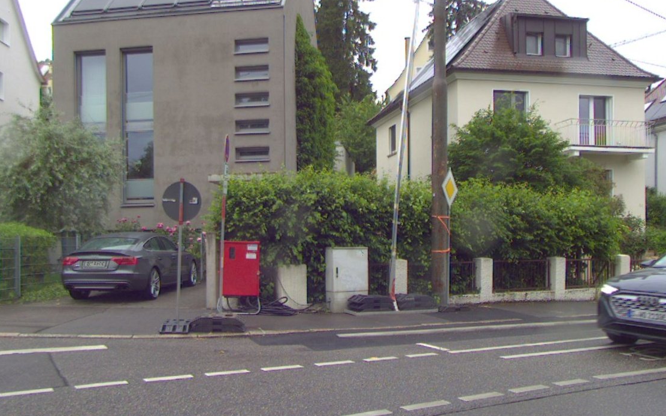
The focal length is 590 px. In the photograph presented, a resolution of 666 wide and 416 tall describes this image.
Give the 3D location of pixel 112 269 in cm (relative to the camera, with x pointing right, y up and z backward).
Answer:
(-435, -116, -1136)

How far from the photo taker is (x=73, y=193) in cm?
1453

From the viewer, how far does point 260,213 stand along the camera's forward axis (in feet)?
37.2

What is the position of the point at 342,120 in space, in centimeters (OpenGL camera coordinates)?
(61, 599, -4251)

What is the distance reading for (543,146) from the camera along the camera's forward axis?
19033 mm

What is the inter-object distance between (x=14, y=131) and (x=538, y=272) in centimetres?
1380

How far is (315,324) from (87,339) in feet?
11.3

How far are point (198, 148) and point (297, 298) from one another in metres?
8.99

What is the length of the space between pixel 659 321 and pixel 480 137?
36.7 ft

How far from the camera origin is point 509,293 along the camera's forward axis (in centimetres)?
1410

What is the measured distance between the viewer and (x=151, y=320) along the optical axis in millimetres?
9133

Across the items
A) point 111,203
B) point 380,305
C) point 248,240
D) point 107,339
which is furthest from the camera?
point 111,203

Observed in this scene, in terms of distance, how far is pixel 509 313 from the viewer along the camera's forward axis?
37.6ft

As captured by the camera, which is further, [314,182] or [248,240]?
[314,182]

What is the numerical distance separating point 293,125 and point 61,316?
12.7 metres

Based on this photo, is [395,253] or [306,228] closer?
[306,228]

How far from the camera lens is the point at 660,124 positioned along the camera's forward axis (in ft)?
121

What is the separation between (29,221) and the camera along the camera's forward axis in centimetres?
1456

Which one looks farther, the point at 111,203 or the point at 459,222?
the point at 111,203

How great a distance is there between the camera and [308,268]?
38.6 ft

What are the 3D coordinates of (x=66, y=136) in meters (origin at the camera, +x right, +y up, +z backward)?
(-6.82, 1.76, -14.84)

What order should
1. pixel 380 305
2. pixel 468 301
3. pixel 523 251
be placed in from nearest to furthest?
pixel 380 305 → pixel 468 301 → pixel 523 251

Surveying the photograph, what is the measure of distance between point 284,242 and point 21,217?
7680mm
